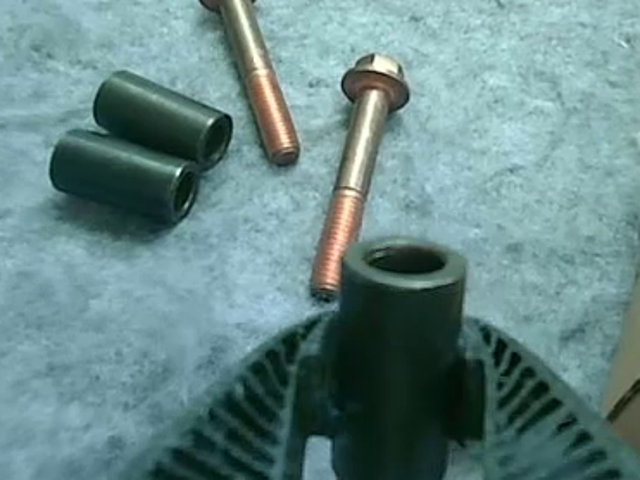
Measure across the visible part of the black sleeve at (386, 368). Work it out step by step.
Actual size ≈ 1.9 cm
Opposite edges: (327, 362), (452, 375)
Size in pixels = √((452 − 327)² + (375 − 362)²) = 126 px
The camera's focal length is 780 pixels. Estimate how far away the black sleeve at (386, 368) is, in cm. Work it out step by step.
Distance = focal length × actual size / size in pixels = 780 × 1.9 / 126 = 11.8 cm
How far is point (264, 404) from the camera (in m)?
0.102
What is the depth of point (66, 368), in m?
0.185
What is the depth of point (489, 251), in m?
0.214
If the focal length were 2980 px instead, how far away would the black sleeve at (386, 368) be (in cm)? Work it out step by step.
Distance = focal length × actual size / size in pixels = 2980 × 1.9 / 126 = 44.9 cm
